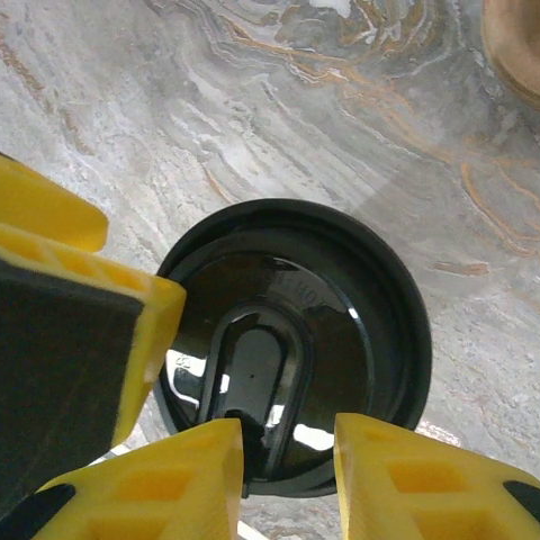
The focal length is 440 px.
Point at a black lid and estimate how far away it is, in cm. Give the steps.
Pixel: (294, 339)
Opposite edges: (294, 199), (294, 497)
Size in pixels = 497 - 199 = 298 px
True size ~ 7.9 cm
Depth = focal length * true size / size in pixels = 440 * 7.9 / 298 = 11.7 cm
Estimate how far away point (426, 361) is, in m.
0.111
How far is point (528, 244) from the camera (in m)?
0.205
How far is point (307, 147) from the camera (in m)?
0.229
